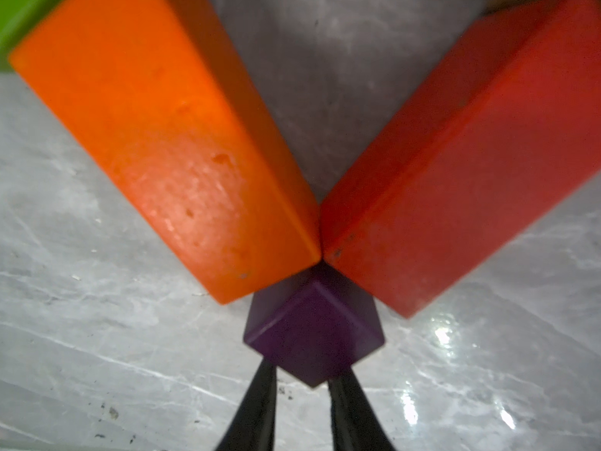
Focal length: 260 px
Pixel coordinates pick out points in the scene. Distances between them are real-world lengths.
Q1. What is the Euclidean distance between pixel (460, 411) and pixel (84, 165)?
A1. 20 cm

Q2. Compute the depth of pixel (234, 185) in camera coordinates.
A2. 5 cm

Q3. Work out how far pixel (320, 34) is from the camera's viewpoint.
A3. 6 cm

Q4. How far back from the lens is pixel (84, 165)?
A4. 8 cm

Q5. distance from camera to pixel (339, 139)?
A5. 8 cm

